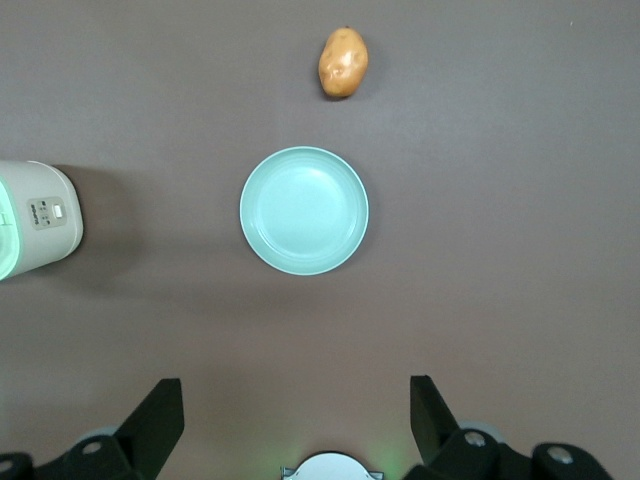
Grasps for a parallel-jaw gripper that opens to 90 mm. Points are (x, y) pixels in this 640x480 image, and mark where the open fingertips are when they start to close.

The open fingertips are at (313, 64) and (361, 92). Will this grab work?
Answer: Yes

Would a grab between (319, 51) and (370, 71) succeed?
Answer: Yes

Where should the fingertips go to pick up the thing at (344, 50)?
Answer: [[316, 53], [371, 76]]

